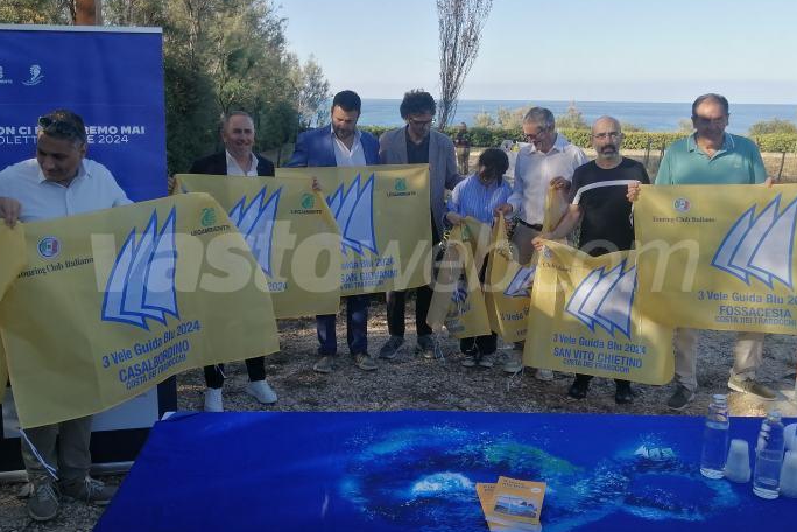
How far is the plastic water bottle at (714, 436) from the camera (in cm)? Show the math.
Edge pixels: (721, 394), (711, 479)
Physical size ~ 28.9 cm
Size in the image = sqrt((721 - 711)**2 + (479 - 394)**2) = 86 px
Focal length ~ 720 px
Depth = focal length * physical size / size in the image = 720 * 28.9 / 86 = 242.0 cm
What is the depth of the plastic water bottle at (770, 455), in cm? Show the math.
Edge pixels: (774, 411), (763, 499)
Physical size ~ 28.3 cm
Size in the image = sqrt((774 - 763)**2 + (499 - 411)**2) = 89 px
Depth = focal length * physical size / size in the image = 720 * 28.3 / 89 = 228.9 cm
